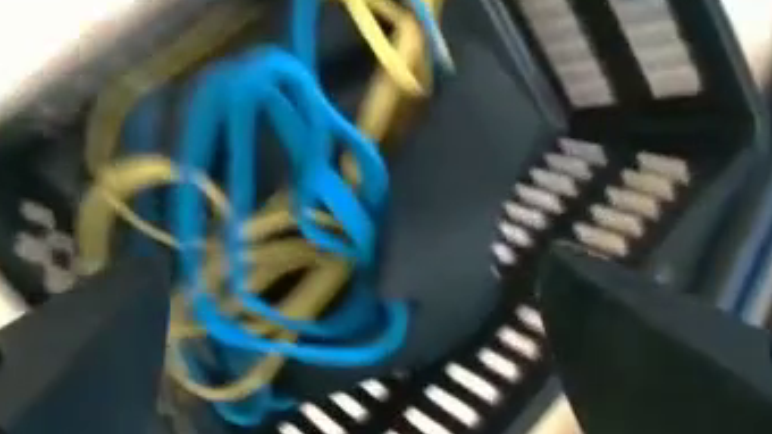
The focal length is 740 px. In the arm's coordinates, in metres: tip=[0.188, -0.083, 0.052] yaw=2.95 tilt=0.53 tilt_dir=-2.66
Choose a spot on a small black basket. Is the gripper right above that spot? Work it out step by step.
Small black basket: pixel (525, 44)
Going straight down, the gripper lands at: (262, 240)
Offset right in the picture ≈ 0.092 m
Offset up in the picture ≈ 0.046 m
Picture right, in the arm's axes = (cos(yaw), sin(yaw)) = (cos(2.95), sin(2.95)) = (-0.982, 0.190)
Picture up, in the arm's axes = (-sin(yaw), cos(yaw)) = (-0.190, -0.982)
Move = offset right × picture right + offset up × picture up = 0.092 × (-0.982, 0.190) + 0.046 × (-0.190, -0.982) = (-0.099, -0.028) m
Target = tip + move = (0.188, -0.083) + (-0.099, -0.028) = (0.089, -0.111) m
Distance to move = √((-0.099)² + (-0.028)²) = 0.103 m
Lined up (within 0.02 m)? 0.103 ≥ 0.02, so no
